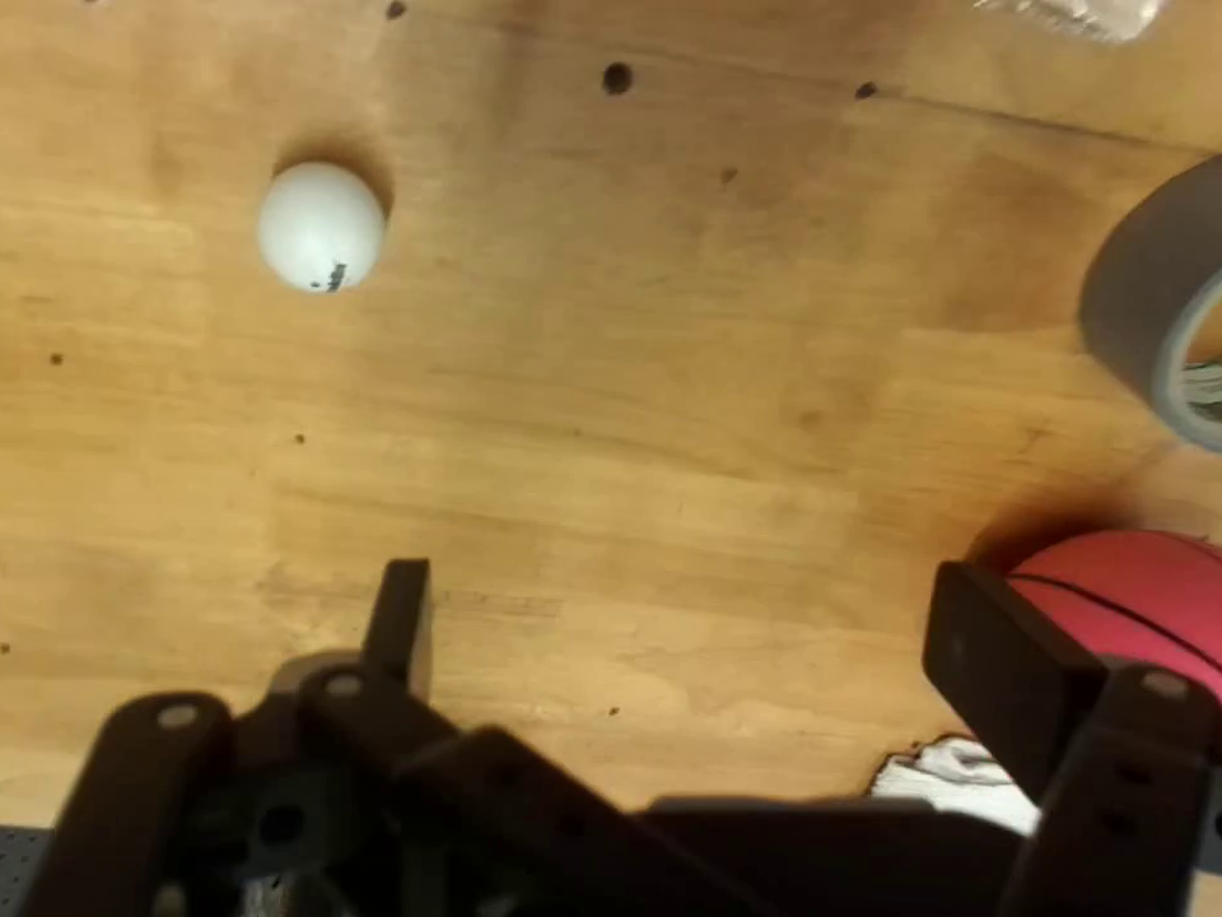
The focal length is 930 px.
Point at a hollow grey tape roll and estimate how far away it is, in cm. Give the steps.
Location: (1151, 279)
Edge pixels: (1197, 164), (1197, 446)
Span in pixels = 446 - 164 = 282 px
True span: about 9.2 cm
Distance = focal length * true span / span in pixels = 930 * 9.2 / 282 = 30.3 cm
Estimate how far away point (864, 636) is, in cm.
43.4
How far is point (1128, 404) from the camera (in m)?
0.361
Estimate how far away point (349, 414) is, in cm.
36.3
